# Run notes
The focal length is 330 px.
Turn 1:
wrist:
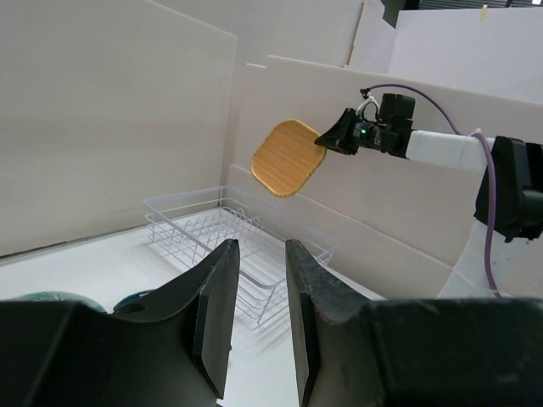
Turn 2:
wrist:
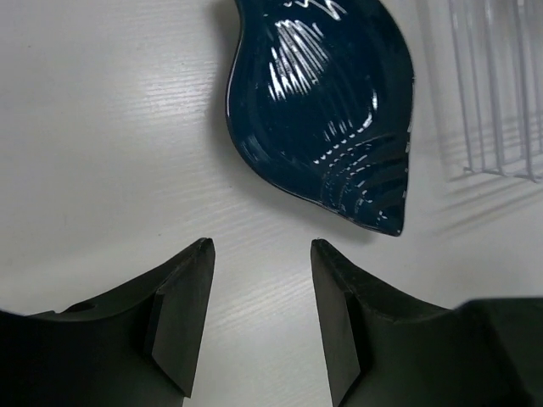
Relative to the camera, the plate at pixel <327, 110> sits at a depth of 242 millimeters.
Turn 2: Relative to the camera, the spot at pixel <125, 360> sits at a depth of 64 millimeters.
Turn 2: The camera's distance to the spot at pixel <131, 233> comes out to 214 millimeters.
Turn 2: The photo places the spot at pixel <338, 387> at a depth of 92 millimeters.
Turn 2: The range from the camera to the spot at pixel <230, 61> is 234 millimeters.
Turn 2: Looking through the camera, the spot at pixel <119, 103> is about 208 millimeters away.
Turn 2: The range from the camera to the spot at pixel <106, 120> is 206 millimeters.
